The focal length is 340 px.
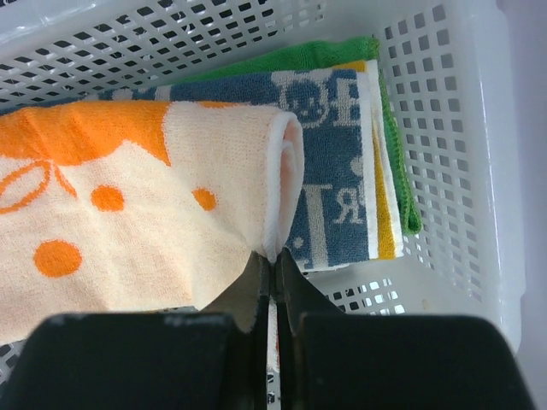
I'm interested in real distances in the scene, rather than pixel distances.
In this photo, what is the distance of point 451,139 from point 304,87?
7.9cm

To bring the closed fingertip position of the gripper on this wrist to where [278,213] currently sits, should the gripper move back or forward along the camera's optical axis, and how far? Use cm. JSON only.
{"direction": "back", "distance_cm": 2.2}

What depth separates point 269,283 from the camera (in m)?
0.100

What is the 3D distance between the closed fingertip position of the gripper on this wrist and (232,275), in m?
0.024

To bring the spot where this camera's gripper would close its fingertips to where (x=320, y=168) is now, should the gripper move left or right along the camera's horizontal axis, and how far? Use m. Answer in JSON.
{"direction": "right", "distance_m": 0.027}

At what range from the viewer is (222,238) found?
153 millimetres

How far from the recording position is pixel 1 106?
0.190 m

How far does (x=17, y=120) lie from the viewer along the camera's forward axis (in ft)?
0.560

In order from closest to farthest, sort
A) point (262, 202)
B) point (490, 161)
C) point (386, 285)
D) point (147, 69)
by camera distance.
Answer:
point (262, 202) < point (490, 161) < point (147, 69) < point (386, 285)

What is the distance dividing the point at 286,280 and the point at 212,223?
63mm

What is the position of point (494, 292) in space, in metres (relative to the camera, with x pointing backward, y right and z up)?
(-0.181, 0.119, -0.046)

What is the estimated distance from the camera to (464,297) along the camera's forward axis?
209 mm

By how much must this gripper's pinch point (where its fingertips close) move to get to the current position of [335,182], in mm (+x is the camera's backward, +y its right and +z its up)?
(-43, 35, 34)

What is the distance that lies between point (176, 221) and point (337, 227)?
3.75 inches

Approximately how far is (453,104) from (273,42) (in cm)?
11.4

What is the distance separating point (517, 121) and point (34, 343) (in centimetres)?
17.9

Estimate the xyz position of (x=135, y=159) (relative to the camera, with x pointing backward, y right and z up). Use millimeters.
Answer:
(-156, -66, 23)

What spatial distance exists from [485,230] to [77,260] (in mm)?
225

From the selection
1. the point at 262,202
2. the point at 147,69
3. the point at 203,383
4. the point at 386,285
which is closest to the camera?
the point at 203,383

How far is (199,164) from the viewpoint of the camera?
0.141 m

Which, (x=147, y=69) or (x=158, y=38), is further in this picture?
(x=147, y=69)

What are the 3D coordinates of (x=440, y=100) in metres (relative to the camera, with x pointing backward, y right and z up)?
(-0.163, 0.081, 0.053)

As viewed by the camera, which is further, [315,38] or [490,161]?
[315,38]

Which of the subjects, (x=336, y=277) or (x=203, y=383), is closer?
(x=203, y=383)

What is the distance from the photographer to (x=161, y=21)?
0.158 metres

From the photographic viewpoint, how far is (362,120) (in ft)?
0.554

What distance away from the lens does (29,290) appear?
197 mm
